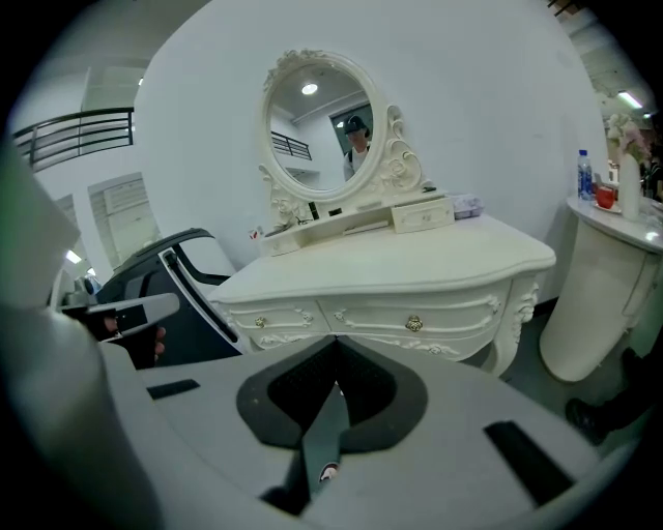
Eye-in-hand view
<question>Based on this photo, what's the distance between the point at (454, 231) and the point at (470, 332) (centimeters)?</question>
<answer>23.7</answer>
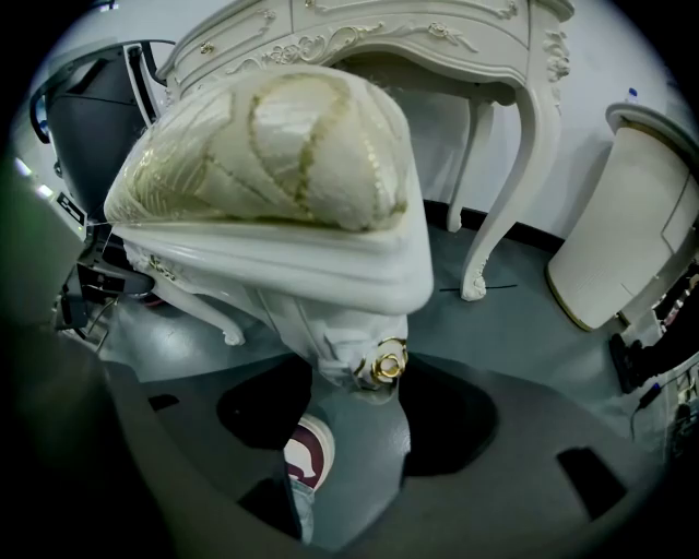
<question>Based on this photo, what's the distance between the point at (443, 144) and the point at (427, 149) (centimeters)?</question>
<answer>4.8</answer>
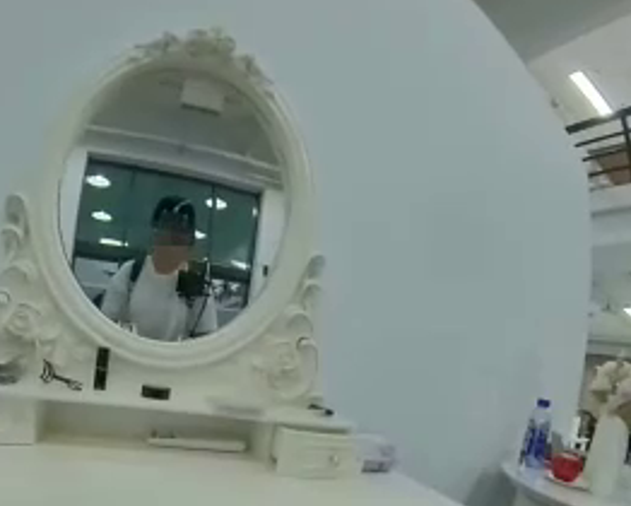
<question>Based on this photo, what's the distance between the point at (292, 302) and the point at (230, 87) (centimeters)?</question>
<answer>46.8</answer>
